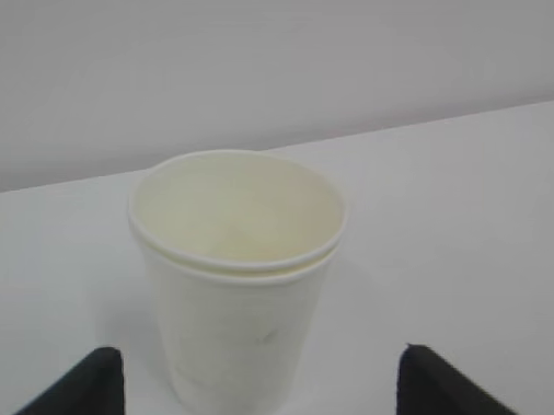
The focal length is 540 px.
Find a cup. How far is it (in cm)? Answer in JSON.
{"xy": [235, 229], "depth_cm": 21.7}
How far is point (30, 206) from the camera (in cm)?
33.4
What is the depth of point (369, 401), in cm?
22.7
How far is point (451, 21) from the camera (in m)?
0.43
